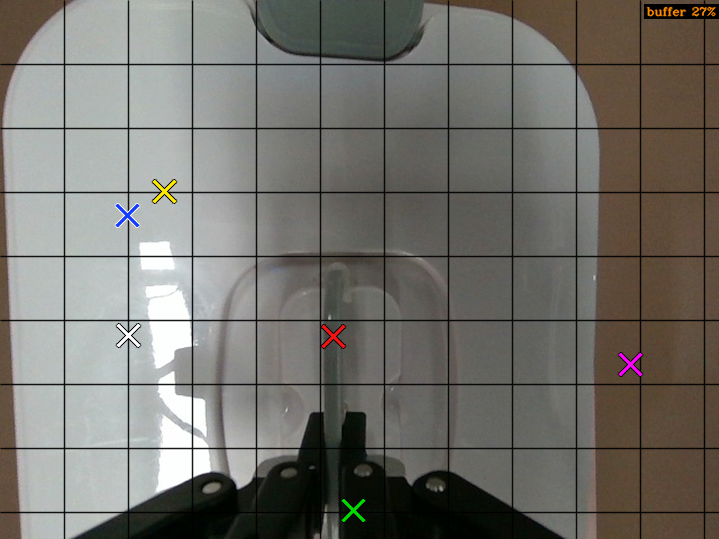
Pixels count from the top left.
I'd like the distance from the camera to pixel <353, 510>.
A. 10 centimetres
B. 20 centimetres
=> A
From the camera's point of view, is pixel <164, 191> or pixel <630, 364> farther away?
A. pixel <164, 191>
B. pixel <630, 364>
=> B
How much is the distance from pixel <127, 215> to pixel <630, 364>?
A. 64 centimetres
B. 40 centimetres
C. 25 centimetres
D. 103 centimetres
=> B
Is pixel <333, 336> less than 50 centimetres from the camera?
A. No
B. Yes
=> B
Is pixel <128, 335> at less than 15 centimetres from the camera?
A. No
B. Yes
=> A
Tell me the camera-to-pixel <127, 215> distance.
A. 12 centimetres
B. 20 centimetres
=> B
